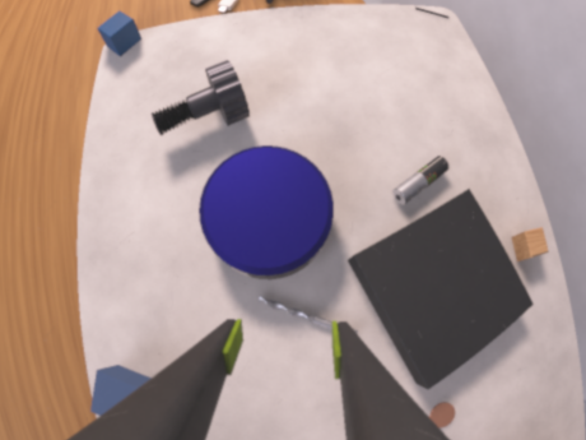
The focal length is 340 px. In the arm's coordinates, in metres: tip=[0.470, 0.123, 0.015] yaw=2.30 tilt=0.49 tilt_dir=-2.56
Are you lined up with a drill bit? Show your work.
Drill bit: pixel (300, 314)
Going straight down, the gripper lands at: (287, 321)
Offset right in the image ≈ 0.007 m
Offset up in the image ≈ 0.005 m
Image right, in the arm's axes = (cos(yaw), sin(yaw)) = (cos(2.30), sin(2.30)) = (-0.666, 0.746)
Image up, in the arm's axes = (-sin(yaw), cos(yaw)) = (-0.746, -0.666)
Move = offset right · image right + offset up · image up = 0.007 · (-0.666, 0.746) + 0.005 · (-0.746, -0.666) = (-0.008, 0.002) m
Target = tip + move = (0.470, 0.123) + (-0.008, 0.002) = (0.462, 0.125) m
Length of the move = √((-0.008)² + 0.002²) = 0.008 m
Lined up (within 0.02 m)? 0.008 < 0.02, so yes
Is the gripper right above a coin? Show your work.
Coin: pixel (442, 413)
Going straight down, the gripper lands at: (287, 321)
Offset right in the image ≈ 0.109 m
Offset up in the image ≈ -0.075 m
Image right, in the arm's axes = (cos(yaw), sin(yaw)) = (cos(2.30), sin(2.30)) = (-0.666, 0.746)
Image up, in the arm's axes = (-sin(yaw), cos(yaw)) = (-0.746, -0.666)
Move = offset right · image right + offset up · image up = 0.109 · (-0.666, 0.746) + (-0.075) · (-0.746, -0.666) = (-0.017, 0.131) m
Target = tip + move = (0.470, 0.123) + (-0.017, 0.131) = (0.453, 0.254) m
Length of the move = √((-0.017)² + 0.131²) = 0.132 m
Lined up (within 0.02 m)? 0.132 ≥ 0.02, so no
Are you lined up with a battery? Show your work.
Battery: pixel (421, 180)
Going straight down, the gripper lands at: (287, 321)
Offset right in the image ≈ 0.095 m
Offset up in the image ≈ 0.099 m
Image right, in the arm's axes = (cos(yaw), sin(yaw)) = (cos(2.30), sin(2.30)) = (-0.666, 0.746)
Image up, in the arm's axes = (-sin(yaw), cos(yaw)) = (-0.746, -0.666)
Move = offset right · image right + offset up · image up = 0.095 · (-0.666, 0.746) + 0.099 · (-0.746, -0.666) = (-0.137, 0.005) m
Target = tip + move = (0.470, 0.123) + (-0.137, 0.005) = (0.333, 0.128) m
Length of the move = √((-0.137)² + 0.005²) = 0.137 m
Lined up (within 0.02 m)? 0.137 ≥ 0.02, so no
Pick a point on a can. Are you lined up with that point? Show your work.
Can: pixel (266, 212)
Going straight down, the gripper lands at: (287, 321)
Offset right in the image ≈ -0.014 m
Offset up in the image ≈ 0.066 m
Image right, in the arm's axes = (cos(yaw), sin(yaw)) = (cos(2.30), sin(2.30)) = (-0.666, 0.746)
Image up, in the arm's axes = (-sin(yaw), cos(yaw)) = (-0.746, -0.666)
Move = offset right · image right + offset up · image up = -0.014 · (-0.666, 0.746) + 0.066 · (-0.746, -0.666) = (-0.040, -0.054) m
Target = tip + move = (0.470, 0.123) + (-0.040, -0.054) = (0.430, 0.069) m
Length of the move = √((-0.040)² + (-0.054)²) = 0.067 m
Lined up (within 0.02 m)? 0.067 ≥ 0.02, so no
